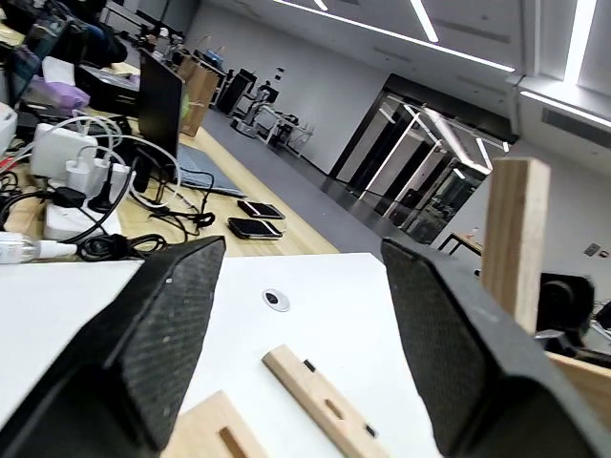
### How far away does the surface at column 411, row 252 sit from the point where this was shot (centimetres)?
The surface at column 411, row 252 sits about 7.7 cm away.

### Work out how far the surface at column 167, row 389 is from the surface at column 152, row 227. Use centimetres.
Around 54.0 cm, point to point.

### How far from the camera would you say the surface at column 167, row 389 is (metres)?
It's roughly 0.067 m from the lens.

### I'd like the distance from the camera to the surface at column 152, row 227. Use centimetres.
It's roughly 54.2 cm from the lens.

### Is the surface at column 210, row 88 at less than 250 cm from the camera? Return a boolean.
True

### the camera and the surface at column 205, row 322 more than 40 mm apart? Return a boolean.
True

